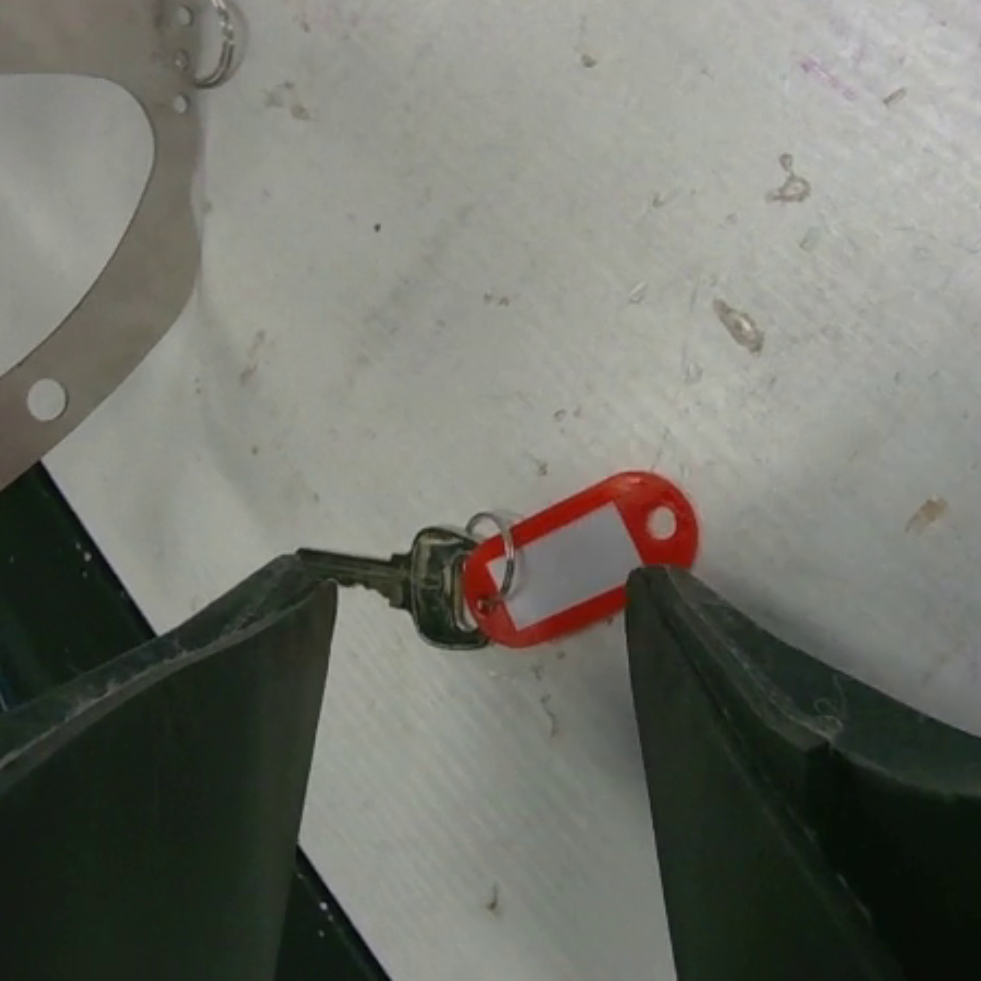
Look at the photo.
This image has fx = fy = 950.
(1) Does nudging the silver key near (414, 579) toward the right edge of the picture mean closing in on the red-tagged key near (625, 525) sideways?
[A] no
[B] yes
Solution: [B] yes
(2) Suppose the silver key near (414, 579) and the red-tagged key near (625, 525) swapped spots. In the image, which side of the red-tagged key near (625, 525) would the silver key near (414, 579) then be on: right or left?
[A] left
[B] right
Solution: [B] right
